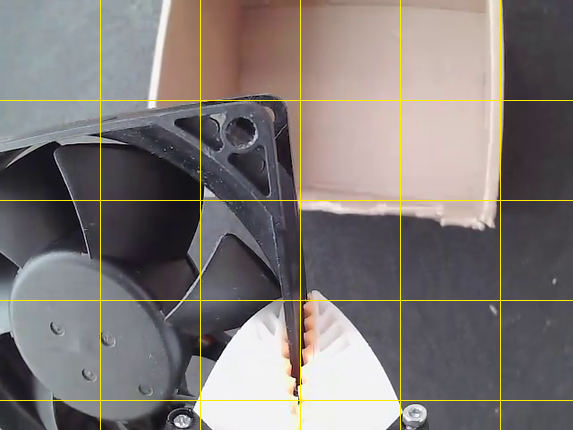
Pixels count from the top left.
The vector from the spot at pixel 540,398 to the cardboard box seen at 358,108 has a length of 22.3 centimeters.
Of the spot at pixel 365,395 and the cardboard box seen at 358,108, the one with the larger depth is the cardboard box seen at 358,108.
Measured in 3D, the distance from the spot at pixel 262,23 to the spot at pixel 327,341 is 24.8 centimeters.
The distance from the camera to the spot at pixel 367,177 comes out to 29.5 centimeters.
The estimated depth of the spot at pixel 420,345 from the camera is 29.2 centimeters.
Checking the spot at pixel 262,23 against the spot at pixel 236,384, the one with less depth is the spot at pixel 236,384.
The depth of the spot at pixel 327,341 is 13.3 centimeters.
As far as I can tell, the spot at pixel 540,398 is 26.4 centimeters from the camera.
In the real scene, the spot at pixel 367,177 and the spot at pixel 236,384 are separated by 19.8 centimeters, point to point.
